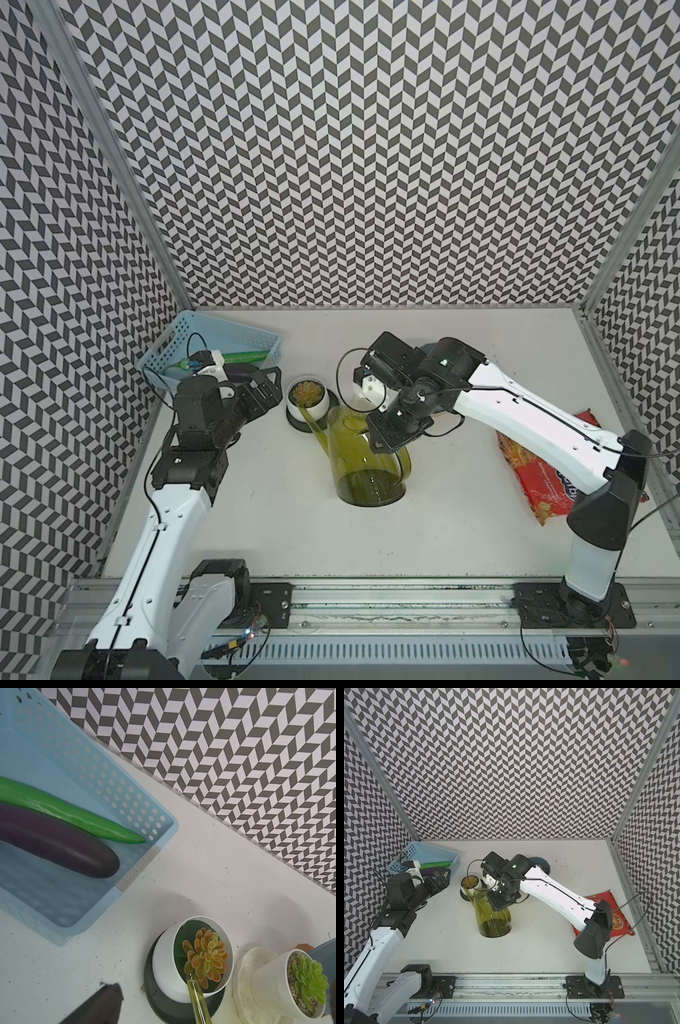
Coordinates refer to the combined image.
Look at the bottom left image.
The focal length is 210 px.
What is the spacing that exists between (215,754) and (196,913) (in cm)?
30.9

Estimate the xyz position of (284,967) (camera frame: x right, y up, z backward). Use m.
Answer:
(0.175, -0.157, -0.284)

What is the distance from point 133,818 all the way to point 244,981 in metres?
0.323

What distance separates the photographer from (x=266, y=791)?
1.554 ft

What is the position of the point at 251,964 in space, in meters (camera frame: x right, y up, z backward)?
(0.151, -0.184, -0.354)

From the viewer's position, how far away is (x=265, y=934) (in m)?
0.422

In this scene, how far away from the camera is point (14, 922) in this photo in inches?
10.76

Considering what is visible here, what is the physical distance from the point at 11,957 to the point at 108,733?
1.308 feet

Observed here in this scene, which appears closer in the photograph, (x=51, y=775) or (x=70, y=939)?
(x=70, y=939)

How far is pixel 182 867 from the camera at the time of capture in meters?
0.417

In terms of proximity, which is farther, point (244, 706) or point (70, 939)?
point (244, 706)

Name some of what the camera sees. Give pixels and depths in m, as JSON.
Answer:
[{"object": "orange succulent", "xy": [206, 961], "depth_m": 0.251}, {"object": "white pot", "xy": [163, 961], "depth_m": 0.256}]

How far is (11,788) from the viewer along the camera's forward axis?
1.026 feet

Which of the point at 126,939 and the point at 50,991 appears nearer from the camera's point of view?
the point at 50,991

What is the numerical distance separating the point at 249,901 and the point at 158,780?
1.104ft

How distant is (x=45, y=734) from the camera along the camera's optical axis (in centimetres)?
37.8

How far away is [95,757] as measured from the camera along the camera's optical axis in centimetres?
35.4

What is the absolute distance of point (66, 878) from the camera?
12.52 inches
